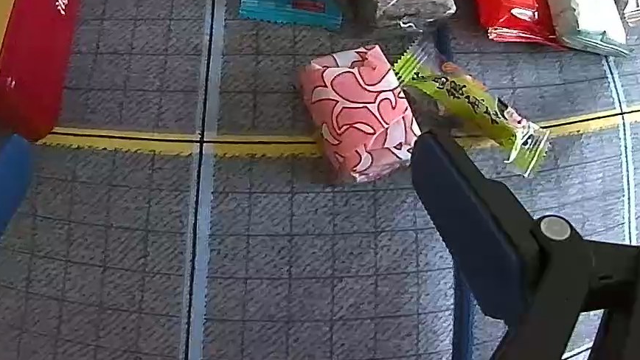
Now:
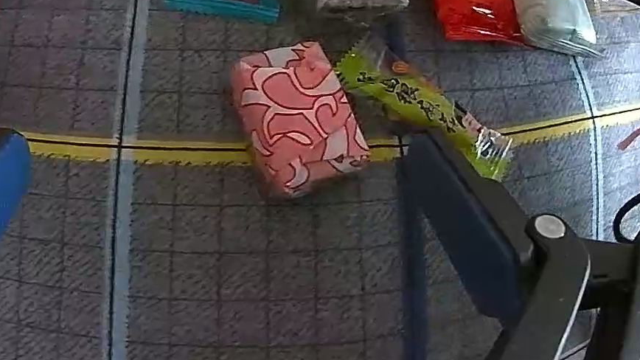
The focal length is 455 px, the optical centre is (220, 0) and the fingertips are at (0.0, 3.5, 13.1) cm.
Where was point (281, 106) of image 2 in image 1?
[347, 101]
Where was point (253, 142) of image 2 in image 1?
[323, 134]
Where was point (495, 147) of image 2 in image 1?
[534, 138]
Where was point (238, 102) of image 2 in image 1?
[309, 99]
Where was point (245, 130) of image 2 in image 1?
[315, 124]
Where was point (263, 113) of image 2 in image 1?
[332, 107]
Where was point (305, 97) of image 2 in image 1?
[368, 92]
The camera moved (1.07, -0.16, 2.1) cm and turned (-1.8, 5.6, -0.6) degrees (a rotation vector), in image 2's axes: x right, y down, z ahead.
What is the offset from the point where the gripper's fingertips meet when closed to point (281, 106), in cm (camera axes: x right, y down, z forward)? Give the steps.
In image 1: (347, 101)
Lens distortion: too large to triangulate
Depth by eye ~ 13.8 cm
Right of the camera = (x - centre x) * depth / focal length = (281 - 220) * 13.8 / 455 = 1.9 cm
Down from the camera = (y - centre y) * depth / focal length = (106 - 0) * 13.8 / 455 = 3.2 cm
From the fingertips = (right, down, depth) - fingertips = (1.9, 3.2, 13.8) - (0.0, 3.5, 13.1) = (1.9, -0.3, 0.7) cm
Is that point where the fingertips would close? maybe
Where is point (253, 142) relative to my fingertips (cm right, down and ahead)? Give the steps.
In image 1: (323, 134)
Lens distortion: too large to triangulate
Depth by eye ~ 14.0 cm
Right of the camera = (x - centre x) * depth / focal length = (253 - 220) * 14.0 / 455 = 1.0 cm
Down from the camera = (y - centre y) * depth / focal length = (142 - 0) * 14.0 / 455 = 4.4 cm
From the fingertips = (right, down, depth) - fingertips = (1.0, 4.4, 14.0) - (0.0, 3.5, 13.1) = (1.0, 0.9, 0.9) cm
Is that point where the fingertips would close? maybe
